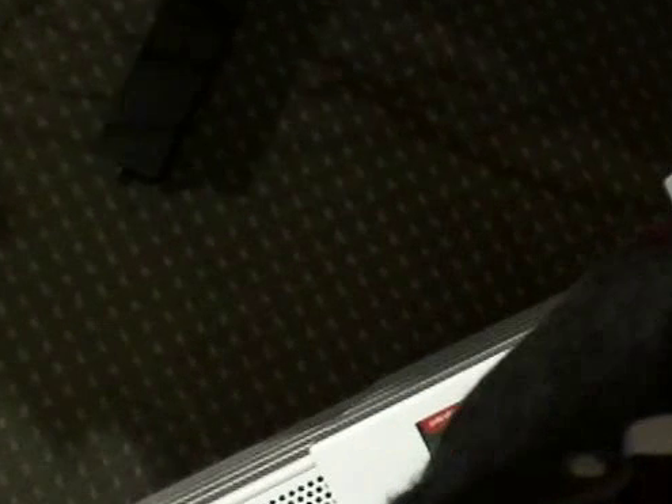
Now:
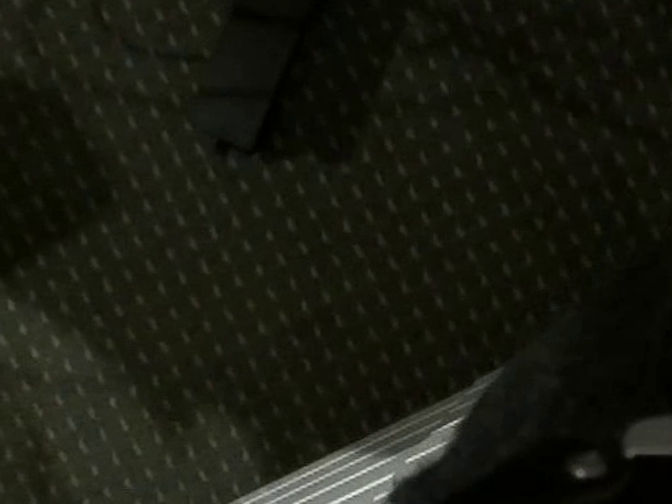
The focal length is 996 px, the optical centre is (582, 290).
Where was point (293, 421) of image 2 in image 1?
[188, 437]
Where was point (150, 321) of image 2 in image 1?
[43, 343]
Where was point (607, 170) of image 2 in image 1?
[485, 203]
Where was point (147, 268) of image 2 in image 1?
[42, 292]
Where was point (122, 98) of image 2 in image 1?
[23, 131]
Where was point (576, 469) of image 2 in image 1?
on the gripper
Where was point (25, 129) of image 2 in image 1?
out of view
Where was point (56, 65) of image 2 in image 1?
out of view
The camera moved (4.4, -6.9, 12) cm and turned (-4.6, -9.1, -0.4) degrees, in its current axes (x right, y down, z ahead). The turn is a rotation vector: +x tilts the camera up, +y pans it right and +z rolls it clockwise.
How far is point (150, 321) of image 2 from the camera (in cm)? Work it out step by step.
Match in image 1: (43, 343)
Lens distortion: small
Without the rotation = (43, 343) rotated by (4.6, 9.1, 0.4) degrees = (233, 259)
Disparity in x = 233 - 150 = 83 px
Pixels from centre = 233 - 582 = -349 px
Depth = (focal length * move right - pixels from centre * move ahead) / disparity = (996 * 4.4 - (-349) * 12) / 83 = (4382.4 - (-4188)) / 83 = 8570.4 / 83 = 103.3 cm
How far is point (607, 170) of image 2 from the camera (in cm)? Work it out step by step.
Match in image 1: (485, 203)
Lens distortion: small
Without the rotation = (485, 203) rotated by (4.6, 9.1, 0.4) degrees = (644, 122)
Disparity in y = 122 - 170 = -48 px
Pixels from centre = 122 - 290 = -168 px
Depth = (focal length * move down - pixels from centre * move ahead) / disparity = (996 * (-6.9) - (-168) * 12) / (-48) = (-6872.4 - (-2016)) / (-48) = -4856.4 / (-48) = 101.2 cm
